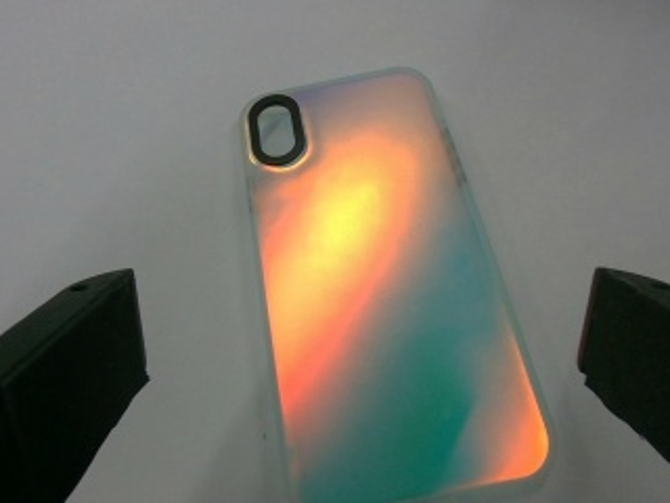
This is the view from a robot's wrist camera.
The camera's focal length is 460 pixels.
> Give me the range from the camera to the point at (147, 235). Use a full sentence.
The depth of the point at (147, 235) is 6.6 inches.
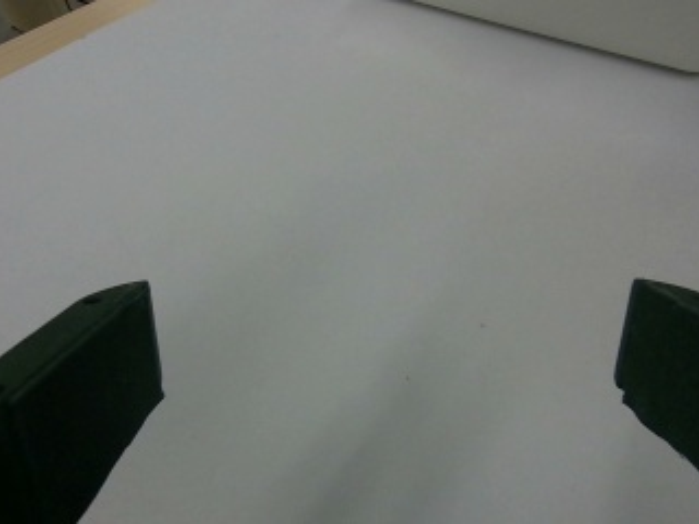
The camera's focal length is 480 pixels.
> Give me the range from the camera to the point at (588, 442). Use a full sentence.
The depth of the point at (588, 442) is 6.6 inches.
